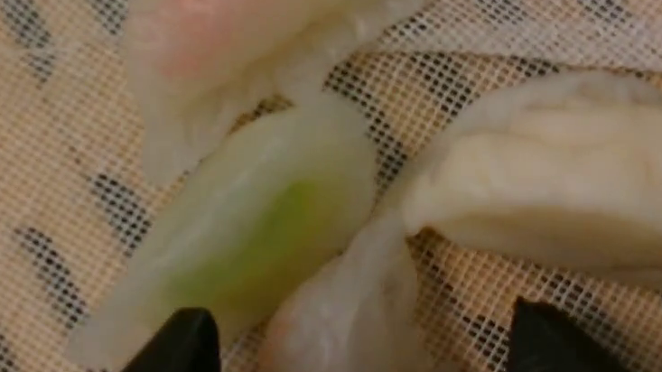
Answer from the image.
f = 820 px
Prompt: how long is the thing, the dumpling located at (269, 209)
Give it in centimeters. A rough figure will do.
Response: I'd put the dumpling located at (269, 209) at 6 centimetres.

